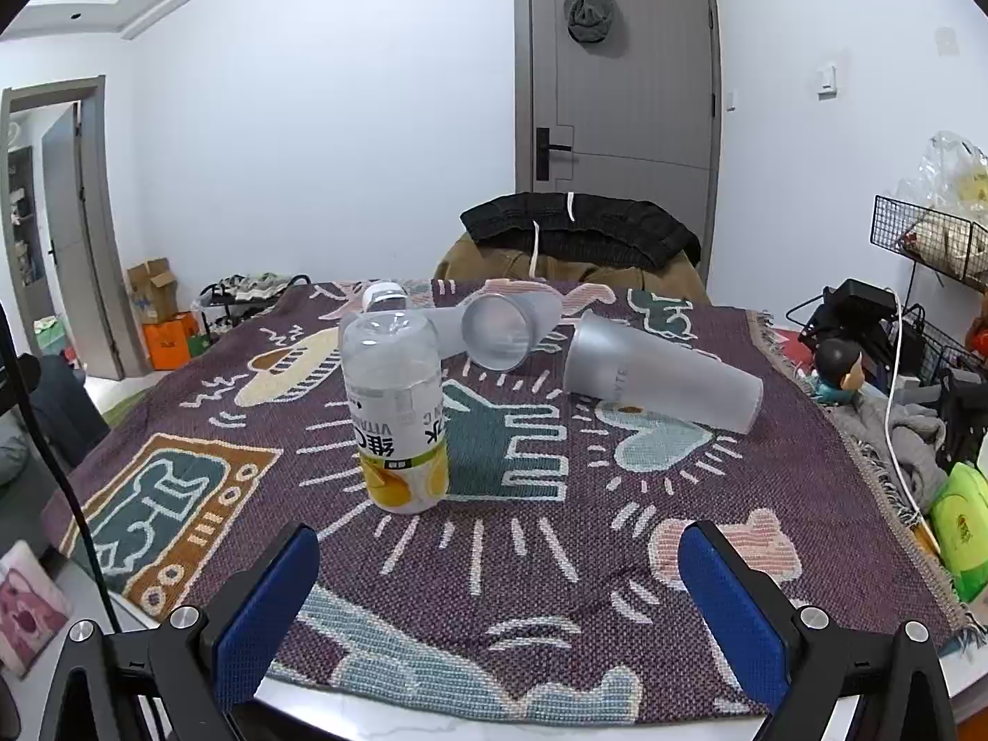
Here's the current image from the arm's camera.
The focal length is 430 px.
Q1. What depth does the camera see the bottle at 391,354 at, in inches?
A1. approximately 9.4 in

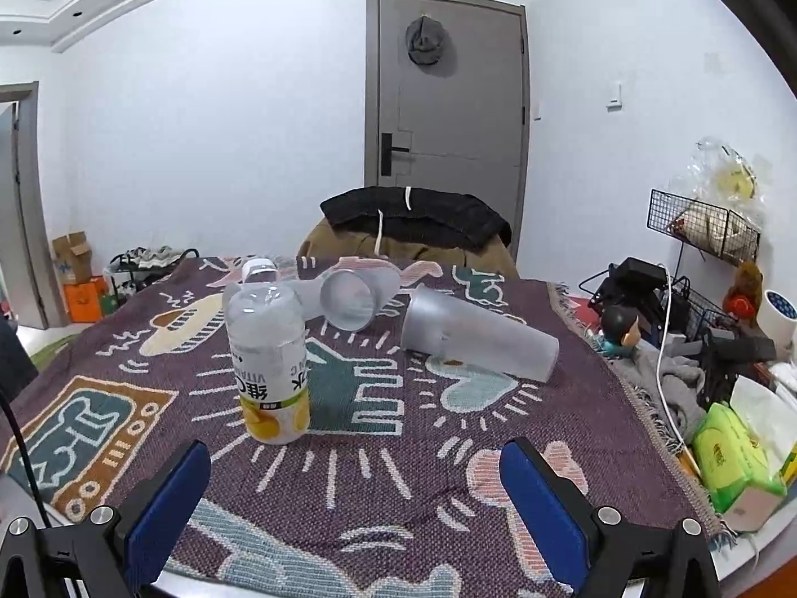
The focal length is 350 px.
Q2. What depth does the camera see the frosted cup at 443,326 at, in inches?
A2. approximately 15.3 in

